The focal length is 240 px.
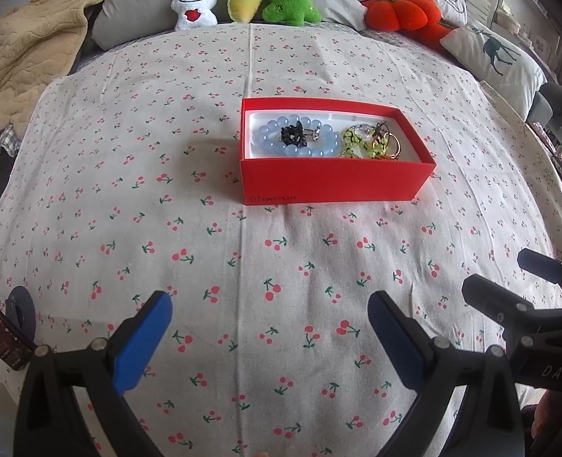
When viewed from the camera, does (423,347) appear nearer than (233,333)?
Yes

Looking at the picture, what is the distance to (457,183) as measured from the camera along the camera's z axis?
24.5 centimetres

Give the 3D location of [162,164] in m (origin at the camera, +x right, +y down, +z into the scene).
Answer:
(-0.125, -0.069, 0.222)

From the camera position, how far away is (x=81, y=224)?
0.603ft

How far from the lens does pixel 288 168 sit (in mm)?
176

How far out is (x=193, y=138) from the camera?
9.44 inches

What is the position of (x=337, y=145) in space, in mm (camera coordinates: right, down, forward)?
(52, -75, 202)

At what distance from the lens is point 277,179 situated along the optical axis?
0.186 metres

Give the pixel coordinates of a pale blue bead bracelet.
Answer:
(267, 143)

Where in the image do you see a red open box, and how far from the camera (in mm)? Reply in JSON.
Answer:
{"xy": [332, 181], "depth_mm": 194}

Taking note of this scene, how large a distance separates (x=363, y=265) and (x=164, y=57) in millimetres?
471

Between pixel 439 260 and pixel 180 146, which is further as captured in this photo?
pixel 180 146

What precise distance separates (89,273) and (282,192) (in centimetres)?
19.5

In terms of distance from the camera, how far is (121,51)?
1.023 feet

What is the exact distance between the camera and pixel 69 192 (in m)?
0.201

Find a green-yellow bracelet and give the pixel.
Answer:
(351, 141)

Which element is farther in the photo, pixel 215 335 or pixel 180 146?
pixel 180 146

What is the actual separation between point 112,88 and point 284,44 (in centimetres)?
34.2

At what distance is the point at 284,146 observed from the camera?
0.193 meters

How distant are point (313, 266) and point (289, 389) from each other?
0.325 ft
